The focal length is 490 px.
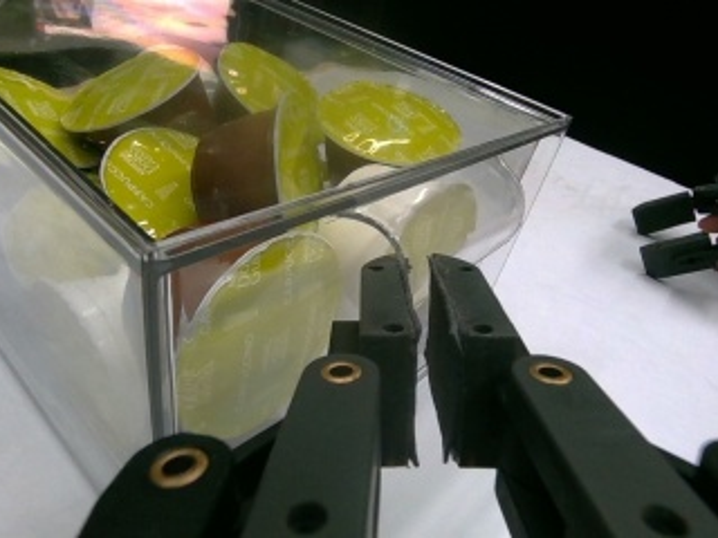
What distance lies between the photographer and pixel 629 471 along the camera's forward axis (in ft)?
0.17

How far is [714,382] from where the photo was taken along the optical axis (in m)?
0.25

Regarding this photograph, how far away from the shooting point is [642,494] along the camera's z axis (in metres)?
0.05

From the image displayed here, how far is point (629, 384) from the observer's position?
0.795 ft

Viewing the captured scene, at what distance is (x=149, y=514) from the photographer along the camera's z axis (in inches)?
1.95

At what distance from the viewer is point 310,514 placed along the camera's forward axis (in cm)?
5.0

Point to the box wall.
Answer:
(61, 294)
